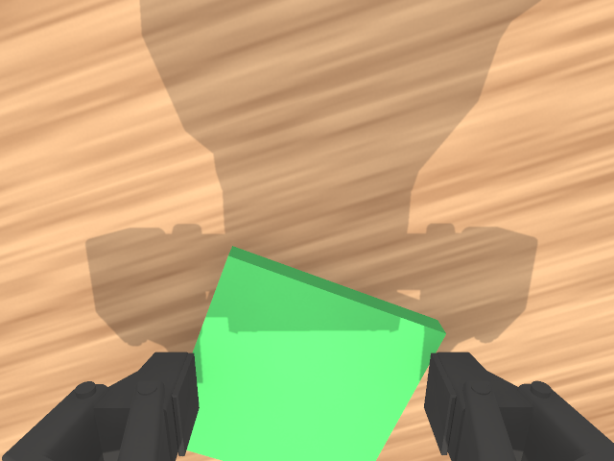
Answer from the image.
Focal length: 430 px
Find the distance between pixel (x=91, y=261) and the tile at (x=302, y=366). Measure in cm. A string stretched from pixel (x=91, y=261) to the tile at (x=302, y=366) would measure 7.3 cm.
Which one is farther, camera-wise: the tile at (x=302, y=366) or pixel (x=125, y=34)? Of the two, the tile at (x=302, y=366) and pixel (x=125, y=34), the farther is the tile at (x=302, y=366).
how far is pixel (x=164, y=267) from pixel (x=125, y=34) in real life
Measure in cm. A straight line from pixel (x=125, y=34) to pixel (x=164, y=267) would be 6.6 cm long.
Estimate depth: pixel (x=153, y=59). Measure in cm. Pixel (x=153, y=59) has a depth from the camera of 11.6 cm.
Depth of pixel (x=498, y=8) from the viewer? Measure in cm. The estimated depth of pixel (x=498, y=8) from the camera is 11.4 cm.
